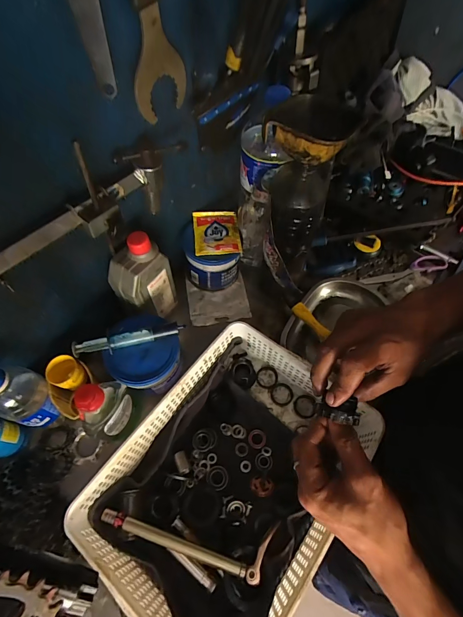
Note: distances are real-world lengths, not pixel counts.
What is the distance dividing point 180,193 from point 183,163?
0.049 m

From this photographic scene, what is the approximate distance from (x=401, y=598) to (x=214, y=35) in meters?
0.565

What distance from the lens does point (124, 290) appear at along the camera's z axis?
1.477ft

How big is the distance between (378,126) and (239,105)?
1.175 feet

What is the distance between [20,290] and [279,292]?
41.1 cm

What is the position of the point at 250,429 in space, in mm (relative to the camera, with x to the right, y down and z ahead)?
(28, 179, 467)

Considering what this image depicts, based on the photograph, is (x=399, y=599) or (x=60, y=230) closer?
(x=399, y=599)

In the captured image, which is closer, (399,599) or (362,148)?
(399,599)

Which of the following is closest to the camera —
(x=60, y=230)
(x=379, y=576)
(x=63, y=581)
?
(x=63, y=581)

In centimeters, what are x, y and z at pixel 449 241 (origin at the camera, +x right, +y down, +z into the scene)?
(45.6, -14.0, 66.2)

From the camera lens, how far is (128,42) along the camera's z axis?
0.318m

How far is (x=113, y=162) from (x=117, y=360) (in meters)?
0.251

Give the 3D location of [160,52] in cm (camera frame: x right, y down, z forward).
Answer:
(-7.6, -27.5, 33.9)

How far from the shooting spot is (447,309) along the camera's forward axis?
13.10 inches

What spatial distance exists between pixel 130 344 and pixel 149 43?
13.57 inches

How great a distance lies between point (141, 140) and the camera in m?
0.380

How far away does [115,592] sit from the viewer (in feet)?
1.046

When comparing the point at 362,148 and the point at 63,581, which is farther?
the point at 362,148

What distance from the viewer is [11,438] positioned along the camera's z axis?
0.421m

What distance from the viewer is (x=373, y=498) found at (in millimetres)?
267

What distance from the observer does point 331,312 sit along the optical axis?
58.2cm

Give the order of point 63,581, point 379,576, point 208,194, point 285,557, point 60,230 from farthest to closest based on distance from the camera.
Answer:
point 208,194
point 285,557
point 60,230
point 379,576
point 63,581

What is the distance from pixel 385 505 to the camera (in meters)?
0.266
